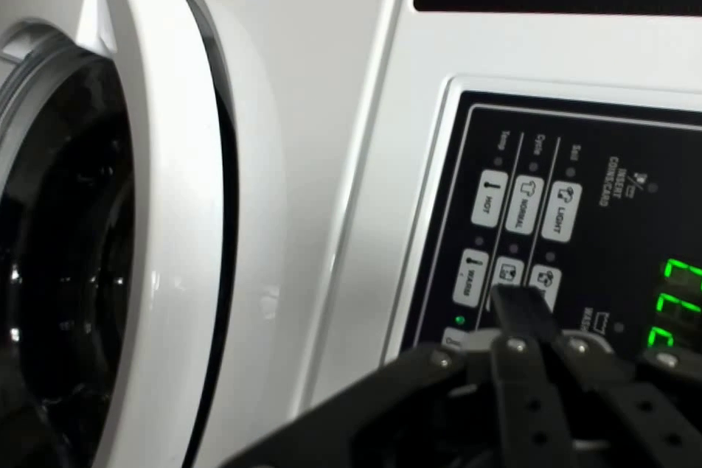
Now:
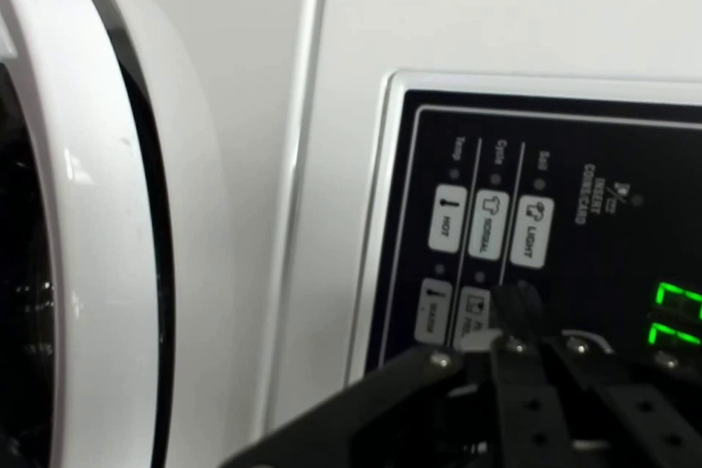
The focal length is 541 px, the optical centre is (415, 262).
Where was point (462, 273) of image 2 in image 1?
[498, 245]
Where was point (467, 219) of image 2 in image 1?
[506, 200]
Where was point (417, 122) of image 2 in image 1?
[469, 118]
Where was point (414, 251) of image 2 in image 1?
[458, 225]
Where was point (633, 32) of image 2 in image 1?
[657, 52]
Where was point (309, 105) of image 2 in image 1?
[376, 101]
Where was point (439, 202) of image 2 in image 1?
[483, 184]
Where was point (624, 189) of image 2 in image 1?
[642, 178]
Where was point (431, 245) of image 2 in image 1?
[474, 220]
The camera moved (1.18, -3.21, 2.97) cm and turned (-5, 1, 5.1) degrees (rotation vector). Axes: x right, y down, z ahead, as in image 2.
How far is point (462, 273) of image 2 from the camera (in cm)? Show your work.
Same point in image 1: (498, 245)
Lens distortion: small
Corrected for the turn = (498, 245) rotated by (5, -1, -5.1) degrees = (485, 191)
Disparity in y = 191 - 273 = -82 px
Pixels from centre = 191 - 262 = -71 px
Depth = (focal length · move down - pixels from centre · move ahead) / disparity = (541 · (-3.21) - (-71) · 2.97) / (-82) = (-1736.61 - (-210.87)) / (-82) = -1525.74 / (-82) = 18.6 cm
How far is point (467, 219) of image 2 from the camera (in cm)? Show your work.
Same point in image 1: (506, 200)
Lens distortion: small
Corrected for the turn = (506, 200) rotated by (5, -1, -5.1) degrees = (490, 144)
Disparity in y = 144 - 219 = -75 px
Pixels from centre = 144 - 262 = -118 px
Depth = (focal length · move down - pixels from centre · move ahead) / disparity = (541 · (-3.21) - (-118) · 2.97) / (-75) = (-1736.61 - (-350.46)) / (-75) = -1386.15 / (-75) = 18.5 cm
